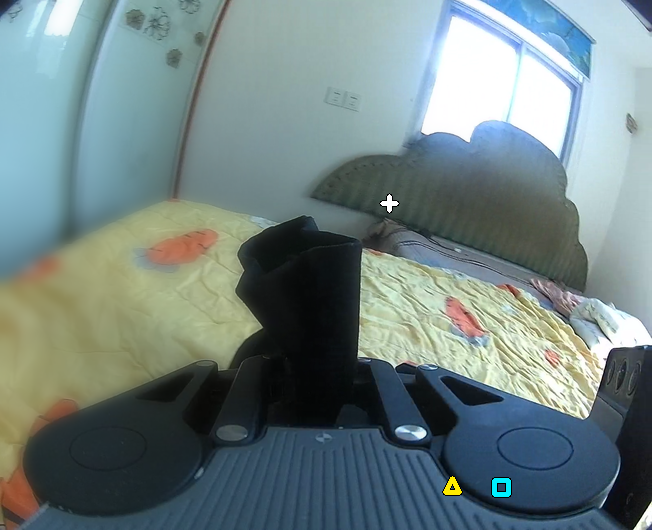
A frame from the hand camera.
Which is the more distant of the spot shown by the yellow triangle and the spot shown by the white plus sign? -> The farther one is the spot shown by the white plus sign.
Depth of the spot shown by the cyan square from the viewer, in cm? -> Close to 4 cm.
